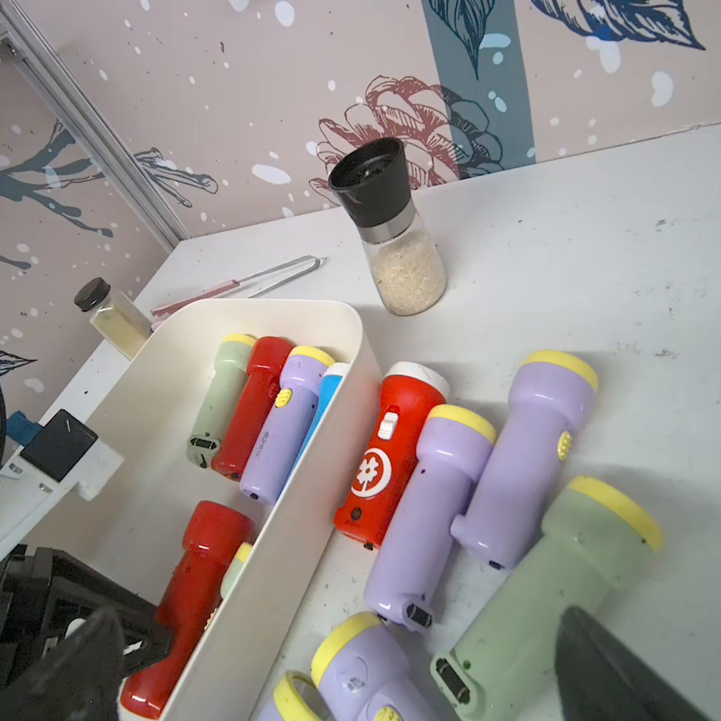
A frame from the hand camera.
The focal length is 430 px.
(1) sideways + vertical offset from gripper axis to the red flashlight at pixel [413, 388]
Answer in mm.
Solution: Right: 49 millimeters / down: 48 millimeters
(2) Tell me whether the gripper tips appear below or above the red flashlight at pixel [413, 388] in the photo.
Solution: Below
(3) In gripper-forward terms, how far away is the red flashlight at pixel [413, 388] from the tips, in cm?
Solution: Around 20.1 centimeters
